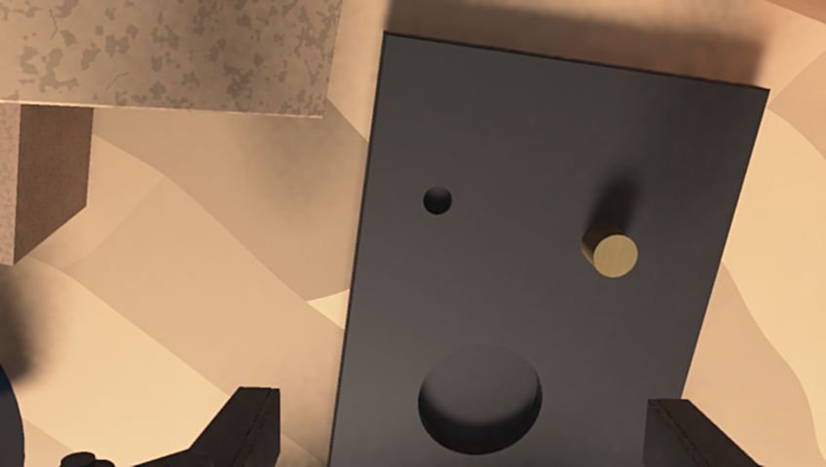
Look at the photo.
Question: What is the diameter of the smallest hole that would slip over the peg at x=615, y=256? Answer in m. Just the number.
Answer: 0.01

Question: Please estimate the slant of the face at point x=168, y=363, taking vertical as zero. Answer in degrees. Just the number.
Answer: 90

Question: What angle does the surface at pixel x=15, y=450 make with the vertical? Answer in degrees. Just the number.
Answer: 0

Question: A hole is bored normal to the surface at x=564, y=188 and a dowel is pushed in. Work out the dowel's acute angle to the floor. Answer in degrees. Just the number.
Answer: 90

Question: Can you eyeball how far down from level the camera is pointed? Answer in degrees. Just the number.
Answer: 71

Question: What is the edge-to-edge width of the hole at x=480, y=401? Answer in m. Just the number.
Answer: 0.03

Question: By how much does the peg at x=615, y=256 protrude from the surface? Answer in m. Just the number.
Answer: 0.01

